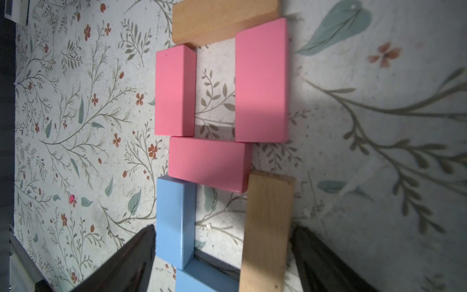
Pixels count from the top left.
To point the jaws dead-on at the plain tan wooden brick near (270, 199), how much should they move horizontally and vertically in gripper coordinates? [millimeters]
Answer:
The in-plane displacement from the gripper axis to the plain tan wooden brick near (270, 199) amounts to 24 millimeters to the right and 22 millimeters up.
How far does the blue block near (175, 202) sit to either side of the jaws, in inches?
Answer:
That's 1.5 inches to the left.
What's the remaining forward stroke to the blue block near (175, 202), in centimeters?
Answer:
About 2.8 centimeters.
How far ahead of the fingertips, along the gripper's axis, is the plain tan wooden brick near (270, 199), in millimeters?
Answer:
Estimated 6 millimeters.
